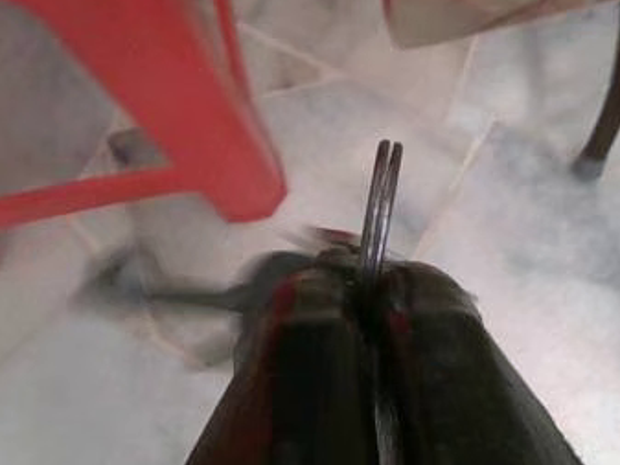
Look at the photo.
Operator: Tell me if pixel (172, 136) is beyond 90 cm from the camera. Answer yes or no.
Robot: No
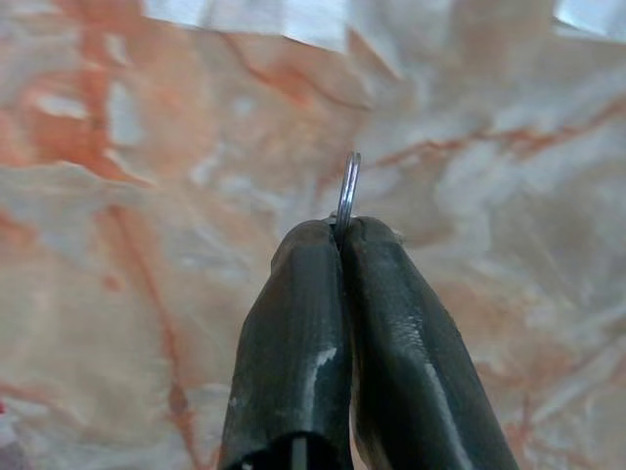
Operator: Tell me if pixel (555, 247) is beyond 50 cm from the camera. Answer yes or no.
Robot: No
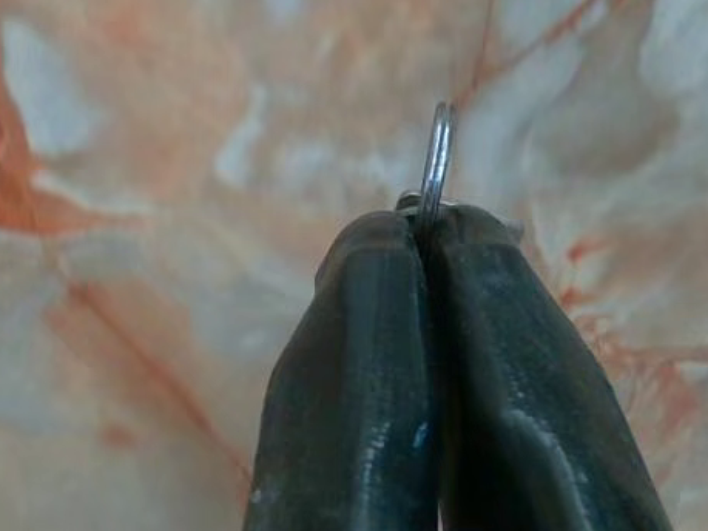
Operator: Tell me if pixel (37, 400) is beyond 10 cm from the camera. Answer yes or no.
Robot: Yes
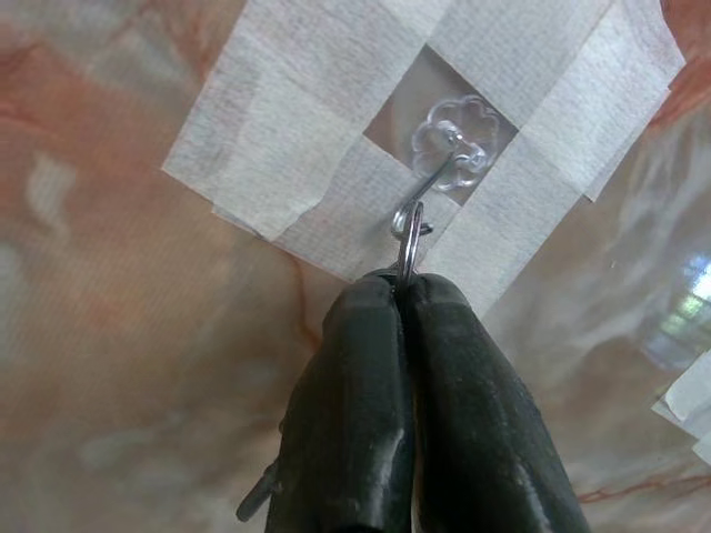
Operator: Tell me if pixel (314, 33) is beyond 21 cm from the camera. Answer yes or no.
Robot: No
